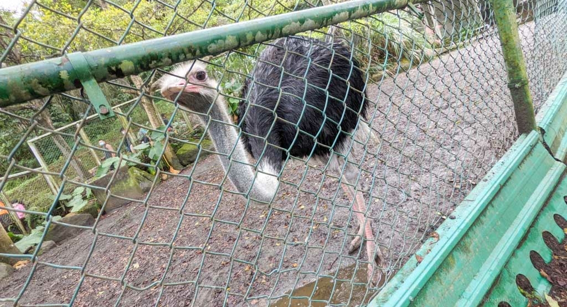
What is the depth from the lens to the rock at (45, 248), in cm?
475.8
